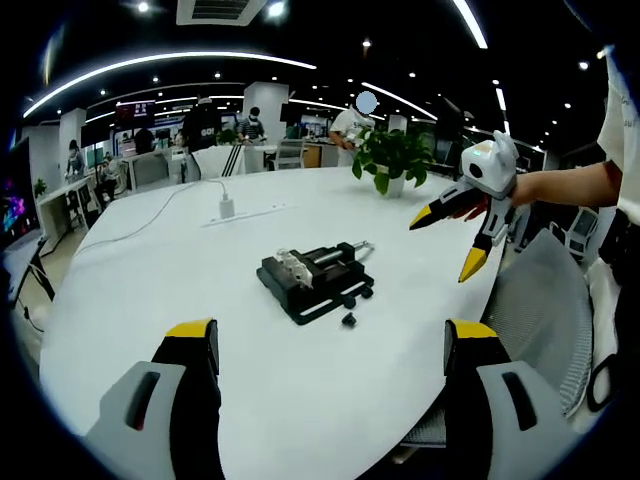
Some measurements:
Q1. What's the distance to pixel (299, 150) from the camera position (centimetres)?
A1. The camera is 340.0 cm from pixel (299, 150).

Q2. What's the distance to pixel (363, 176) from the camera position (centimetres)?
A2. The camera is 126.1 cm from pixel (363, 176).

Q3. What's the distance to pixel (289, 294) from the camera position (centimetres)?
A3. The camera is 25.7 cm from pixel (289, 294).

